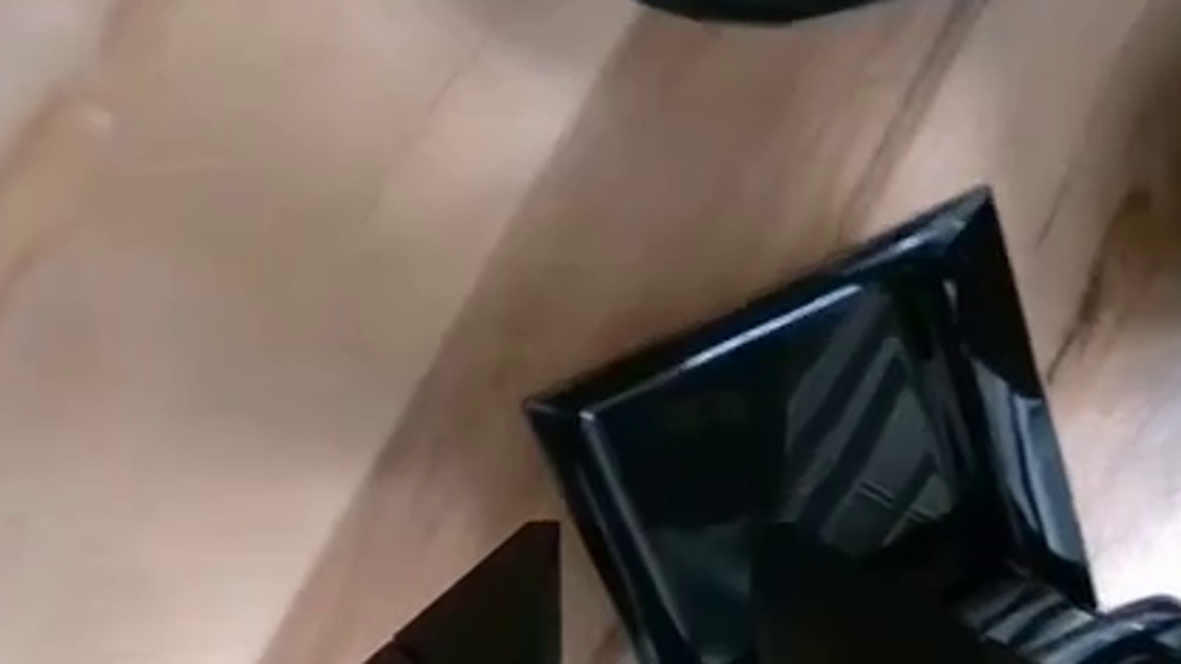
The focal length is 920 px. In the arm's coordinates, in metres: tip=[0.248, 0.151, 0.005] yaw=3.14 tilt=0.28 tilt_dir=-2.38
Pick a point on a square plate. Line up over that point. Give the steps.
Square plate: pixel (821, 455)
Spot straight below the gripper: (665, 551)
Error right in the image ≈ 0.021 m
Error up in the image ≈ 0.011 m
Image right, in the arm's axes = (cos(yaw), sin(yaw)) = (cos(3.14), sin(3.14)) = (-1.000, 0.002)
Image up, in the arm's axes = (-sin(yaw), cos(yaw)) = (-0.002, -1.000)
Move = error right × image right + error up × image up = 0.021 × (-1.000, 0.002) + 0.011 × (-0.002, -1.000) = (-0.021, -0.011) m
Target = tip + move = (0.248, 0.151) + (-0.021, -0.011) = (0.227, 0.140) m
Length of the move = √((-0.021)² + (-0.011)²) = 0.024 m
Already lined up (within 0.02 m)? 0.024 ≥ 0.02, so no
